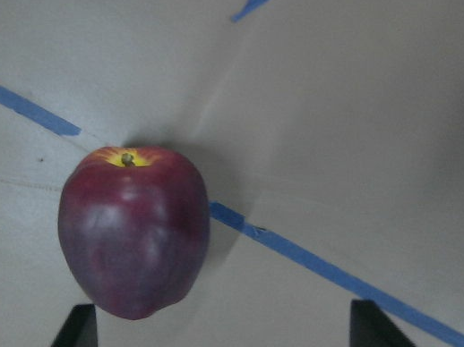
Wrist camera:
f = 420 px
1. Before grasping the dark maroon apple, does the gripper need to go left? True or false?
true
2. Teleop check: in the wrist view, should I jog up or down to line up with the dark maroon apple, and how far? No need to be exact.
up 3 centimeters
3. Forward distance along the tool axis, fingertips to the dark maroon apple? No need to be exact.
3 centimeters
